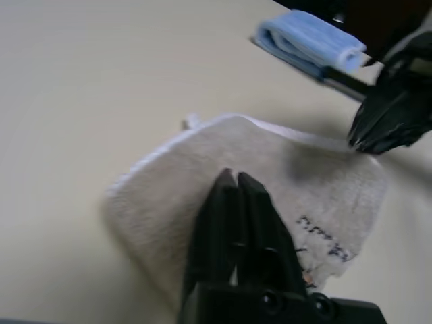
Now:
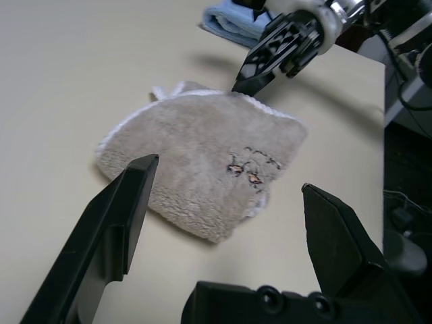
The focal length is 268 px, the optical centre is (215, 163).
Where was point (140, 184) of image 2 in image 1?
on the gripper
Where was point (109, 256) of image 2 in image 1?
on the gripper
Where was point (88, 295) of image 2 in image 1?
on the gripper
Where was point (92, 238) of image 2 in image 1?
on the gripper
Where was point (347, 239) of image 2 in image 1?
on the gripper
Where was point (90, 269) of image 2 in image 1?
on the gripper
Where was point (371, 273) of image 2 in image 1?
on the gripper
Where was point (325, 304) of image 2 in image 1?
on the gripper
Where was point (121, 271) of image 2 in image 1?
on the gripper
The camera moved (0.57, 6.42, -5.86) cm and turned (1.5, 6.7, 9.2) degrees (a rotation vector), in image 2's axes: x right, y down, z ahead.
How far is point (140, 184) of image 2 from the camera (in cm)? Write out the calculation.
Match in image 1: it moves with the camera, so can't triangulate
Depth ≈ 8.8 cm
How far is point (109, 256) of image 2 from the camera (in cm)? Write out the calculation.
Match in image 1: it moves with the camera, so can't triangulate
Depth ≈ 7.5 cm
